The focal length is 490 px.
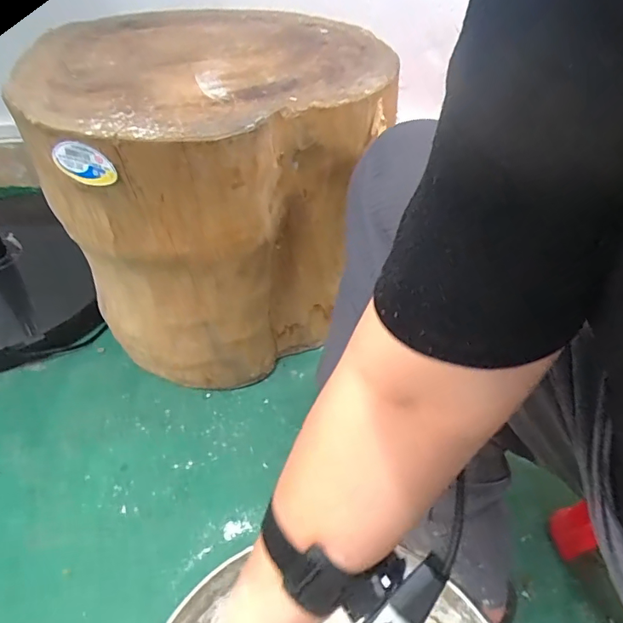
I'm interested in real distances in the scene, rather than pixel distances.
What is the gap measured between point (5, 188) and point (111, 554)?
688 mm

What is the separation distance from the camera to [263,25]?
0.613 meters

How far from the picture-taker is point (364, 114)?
49.4cm

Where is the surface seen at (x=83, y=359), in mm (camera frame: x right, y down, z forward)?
(-326, 69, 696)

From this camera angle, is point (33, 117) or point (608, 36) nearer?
point (608, 36)

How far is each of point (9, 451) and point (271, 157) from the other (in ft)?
1.587

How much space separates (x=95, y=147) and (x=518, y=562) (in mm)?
589

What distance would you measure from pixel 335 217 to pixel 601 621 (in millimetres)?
506

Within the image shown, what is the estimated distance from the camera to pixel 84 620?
0.479 meters

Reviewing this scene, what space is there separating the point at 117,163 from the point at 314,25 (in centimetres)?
36.3

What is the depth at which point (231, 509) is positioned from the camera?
559 mm

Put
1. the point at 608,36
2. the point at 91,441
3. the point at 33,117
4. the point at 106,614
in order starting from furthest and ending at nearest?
the point at 91,441, the point at 106,614, the point at 33,117, the point at 608,36

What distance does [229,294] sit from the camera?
1.839 ft

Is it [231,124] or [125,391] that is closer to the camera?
[231,124]

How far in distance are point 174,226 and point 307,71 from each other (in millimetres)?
219

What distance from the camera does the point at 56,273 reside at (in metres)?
0.809

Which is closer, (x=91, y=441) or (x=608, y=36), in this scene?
(x=608, y=36)

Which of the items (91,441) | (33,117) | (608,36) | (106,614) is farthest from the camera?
(91,441)

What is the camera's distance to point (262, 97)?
469mm

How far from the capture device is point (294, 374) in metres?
0.695

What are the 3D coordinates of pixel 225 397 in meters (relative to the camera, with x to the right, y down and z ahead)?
(-0.117, 0.117, 0.659)

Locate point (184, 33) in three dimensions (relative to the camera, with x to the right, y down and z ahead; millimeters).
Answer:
(-156, -340, 590)

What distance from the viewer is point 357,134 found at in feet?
1.644
